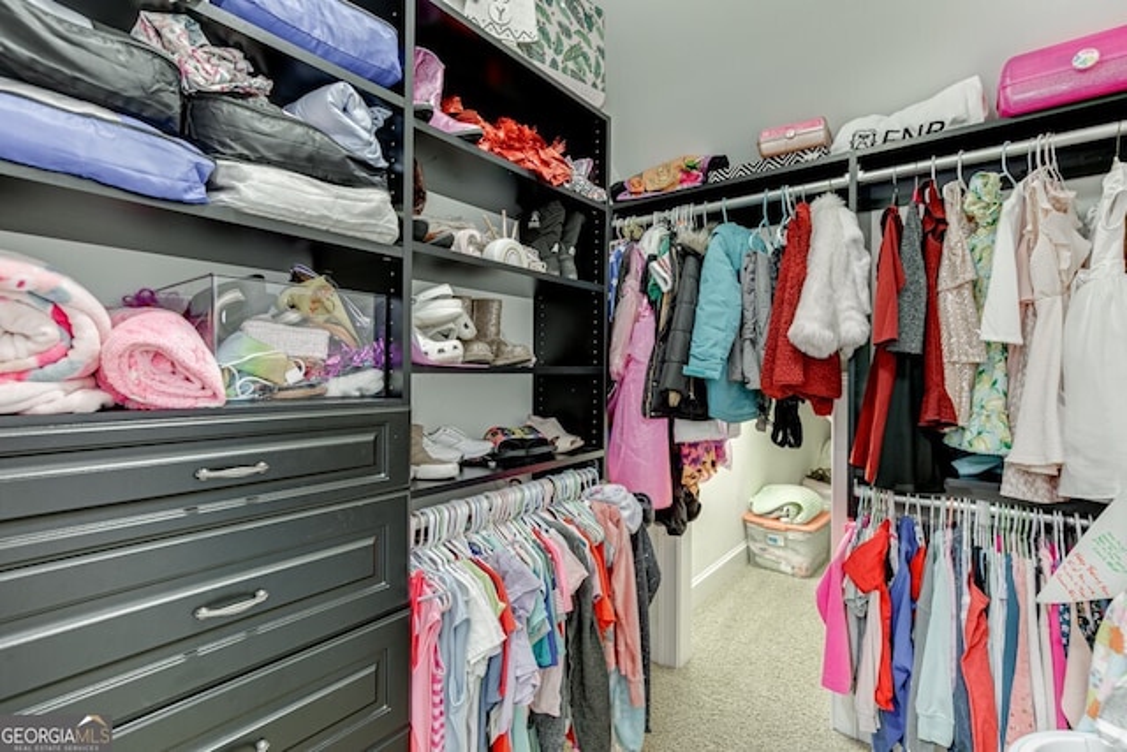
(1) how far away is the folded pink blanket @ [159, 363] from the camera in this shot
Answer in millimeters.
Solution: about 1123 millimeters
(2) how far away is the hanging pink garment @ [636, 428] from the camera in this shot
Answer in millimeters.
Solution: about 2065 millimeters
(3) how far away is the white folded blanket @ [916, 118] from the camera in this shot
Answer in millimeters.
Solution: about 1819 millimeters
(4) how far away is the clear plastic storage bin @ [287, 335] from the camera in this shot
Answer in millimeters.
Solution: about 1308 millimeters
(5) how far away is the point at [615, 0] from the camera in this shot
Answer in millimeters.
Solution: about 2499 millimeters
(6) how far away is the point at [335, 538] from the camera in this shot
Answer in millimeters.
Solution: about 1313 millimeters
